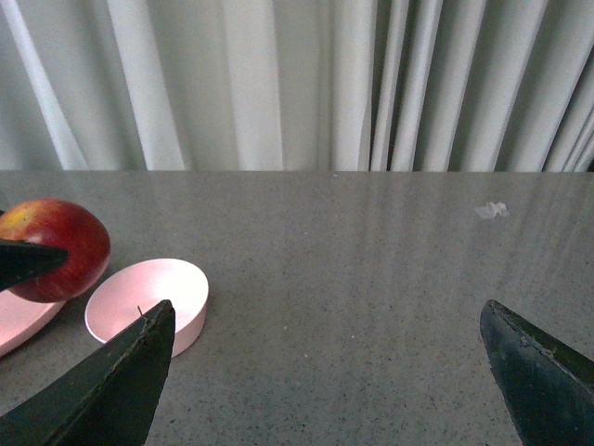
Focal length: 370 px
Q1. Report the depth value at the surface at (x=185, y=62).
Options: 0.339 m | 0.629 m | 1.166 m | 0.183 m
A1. 0.629 m

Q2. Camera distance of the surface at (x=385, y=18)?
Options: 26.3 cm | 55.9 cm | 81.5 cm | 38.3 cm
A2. 55.9 cm

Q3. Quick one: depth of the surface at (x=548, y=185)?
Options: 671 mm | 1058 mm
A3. 671 mm

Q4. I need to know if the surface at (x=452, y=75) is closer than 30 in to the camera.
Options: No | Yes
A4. Yes

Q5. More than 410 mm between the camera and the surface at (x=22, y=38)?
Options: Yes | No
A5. Yes

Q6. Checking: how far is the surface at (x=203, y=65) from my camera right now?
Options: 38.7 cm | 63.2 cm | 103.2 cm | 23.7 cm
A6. 63.2 cm

